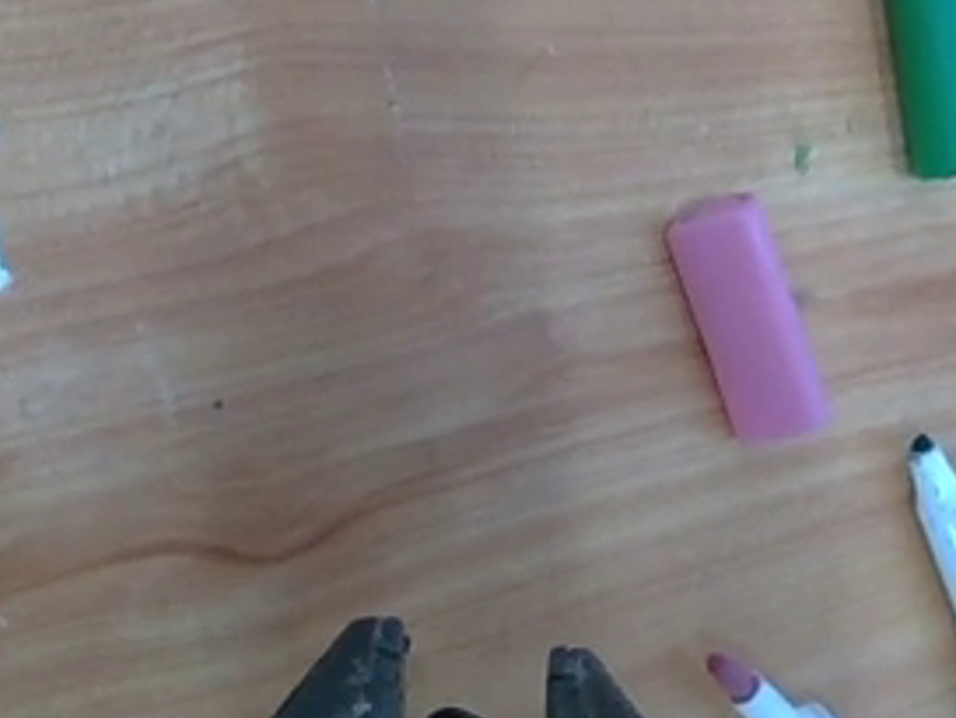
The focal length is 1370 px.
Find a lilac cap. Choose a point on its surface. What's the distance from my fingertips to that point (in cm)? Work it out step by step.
Where the fingertips would meet: pixel (473, 673), depth ~ 14.9 cm
Lilac cap: pixel (719, 243), depth ~ 16.7 cm
Ahead = object depth - fingertip depth = 16.7 - 14.9 = 1.8 cm
Right of the fingertips ~ 3.0 cm
Down from the fingertips ~ -5.0 cm
Distance = sqrt(ahead**2 + right**2 + down**2) = sqrt(1.8**2 + 3.0**2 + (-5.0)**2) = 6.1 cm
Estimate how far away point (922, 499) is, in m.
0.194
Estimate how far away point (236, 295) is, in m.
0.146
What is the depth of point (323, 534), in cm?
15.4
